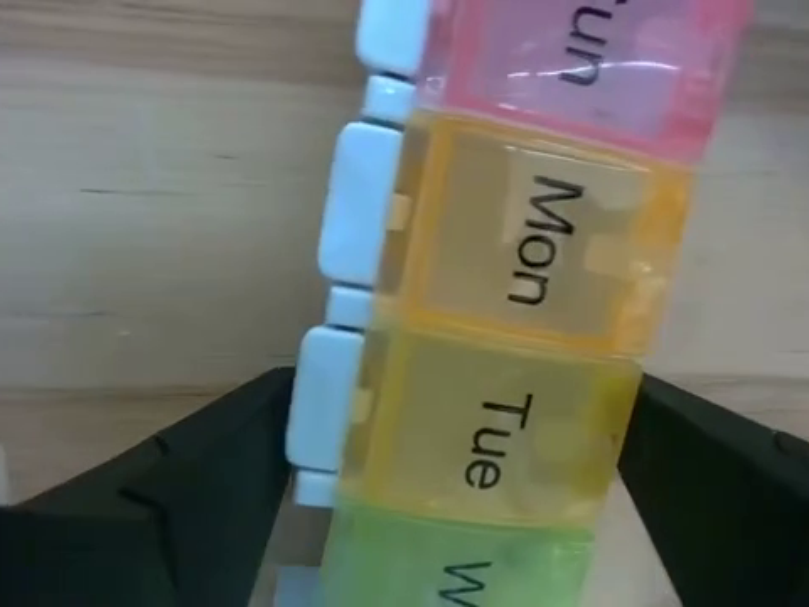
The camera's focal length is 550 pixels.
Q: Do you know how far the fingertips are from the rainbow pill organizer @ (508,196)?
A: The rainbow pill organizer @ (508,196) is 1.7 in away.
